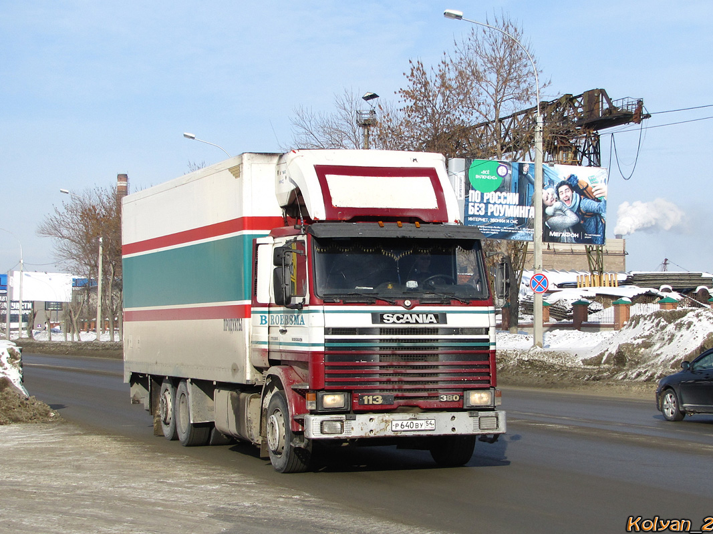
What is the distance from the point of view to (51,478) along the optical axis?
1009 centimetres

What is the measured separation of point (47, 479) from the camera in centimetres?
999

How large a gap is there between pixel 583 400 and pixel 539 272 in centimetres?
731

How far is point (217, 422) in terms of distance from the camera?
12.0 meters

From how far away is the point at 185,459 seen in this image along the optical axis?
37.7ft

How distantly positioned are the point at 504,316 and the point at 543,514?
41.1m

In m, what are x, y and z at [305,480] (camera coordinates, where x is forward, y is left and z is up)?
(9.57, 0.55, -2.30)

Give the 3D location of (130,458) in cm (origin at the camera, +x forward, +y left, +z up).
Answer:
(1164, 294, -249)

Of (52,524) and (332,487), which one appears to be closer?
(52,524)

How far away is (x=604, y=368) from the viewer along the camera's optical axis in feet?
90.6

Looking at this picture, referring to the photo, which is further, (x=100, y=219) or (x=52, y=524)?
(x=100, y=219)

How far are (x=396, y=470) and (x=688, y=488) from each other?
3271mm

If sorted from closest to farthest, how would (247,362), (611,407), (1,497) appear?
(1,497), (247,362), (611,407)

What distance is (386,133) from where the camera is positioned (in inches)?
1718

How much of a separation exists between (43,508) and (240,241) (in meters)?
3.87

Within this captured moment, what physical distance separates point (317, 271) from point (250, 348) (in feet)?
5.72

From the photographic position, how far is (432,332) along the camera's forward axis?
9.36m

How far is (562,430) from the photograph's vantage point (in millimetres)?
13902

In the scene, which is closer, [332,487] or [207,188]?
[332,487]

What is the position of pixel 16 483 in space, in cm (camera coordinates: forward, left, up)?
(973, 369, -235)

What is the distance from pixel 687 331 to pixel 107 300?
198ft

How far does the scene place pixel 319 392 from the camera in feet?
29.9

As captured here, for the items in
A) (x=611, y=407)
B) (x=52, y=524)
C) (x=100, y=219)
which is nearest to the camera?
(x=52, y=524)
